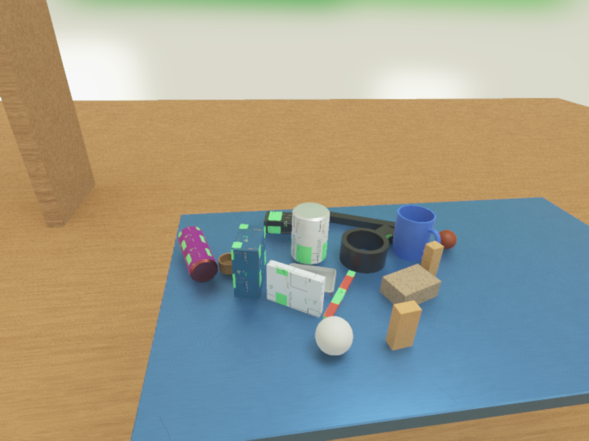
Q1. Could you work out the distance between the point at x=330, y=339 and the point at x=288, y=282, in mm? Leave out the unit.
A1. 129

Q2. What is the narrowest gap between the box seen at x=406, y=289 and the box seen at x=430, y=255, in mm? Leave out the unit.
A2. 10

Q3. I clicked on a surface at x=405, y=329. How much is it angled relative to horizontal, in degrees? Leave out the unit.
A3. 90

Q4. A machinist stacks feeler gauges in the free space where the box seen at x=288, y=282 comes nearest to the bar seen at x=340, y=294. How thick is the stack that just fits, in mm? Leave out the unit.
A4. 6

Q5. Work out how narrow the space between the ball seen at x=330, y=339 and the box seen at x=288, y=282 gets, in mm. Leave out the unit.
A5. 39

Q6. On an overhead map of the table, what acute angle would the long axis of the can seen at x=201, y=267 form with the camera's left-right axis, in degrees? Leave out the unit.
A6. 65

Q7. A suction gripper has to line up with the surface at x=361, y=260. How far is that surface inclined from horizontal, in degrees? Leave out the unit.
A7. 90

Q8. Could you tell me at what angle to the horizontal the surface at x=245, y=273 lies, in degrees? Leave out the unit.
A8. 90

